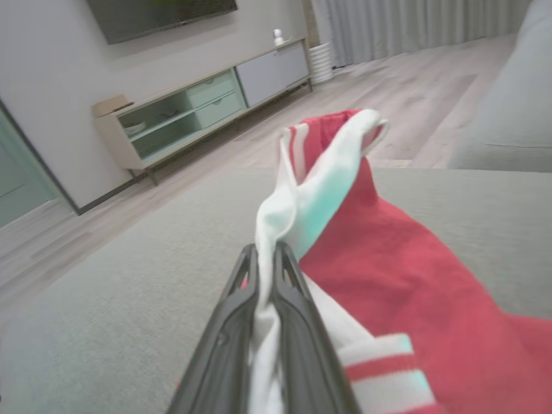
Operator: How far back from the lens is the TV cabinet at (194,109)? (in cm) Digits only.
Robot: 203.7
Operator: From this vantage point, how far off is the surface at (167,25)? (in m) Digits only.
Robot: 2.065
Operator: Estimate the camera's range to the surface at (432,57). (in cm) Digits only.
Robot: 266.4
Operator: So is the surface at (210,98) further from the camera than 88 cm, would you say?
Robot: Yes.
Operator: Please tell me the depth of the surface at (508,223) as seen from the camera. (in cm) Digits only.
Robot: 21.9
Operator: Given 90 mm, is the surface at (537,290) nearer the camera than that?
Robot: No.
